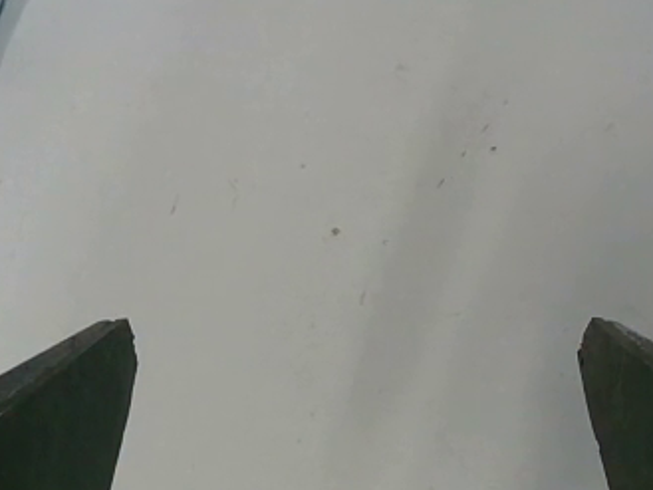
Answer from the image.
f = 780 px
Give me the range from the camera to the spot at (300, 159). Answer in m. 0.396
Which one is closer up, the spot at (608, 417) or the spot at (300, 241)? spot at (608, 417)
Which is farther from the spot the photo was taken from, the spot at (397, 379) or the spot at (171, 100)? spot at (171, 100)
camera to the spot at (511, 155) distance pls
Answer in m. 0.340
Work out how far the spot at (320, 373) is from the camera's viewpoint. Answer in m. 0.360
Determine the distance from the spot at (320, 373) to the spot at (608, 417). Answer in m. 0.237
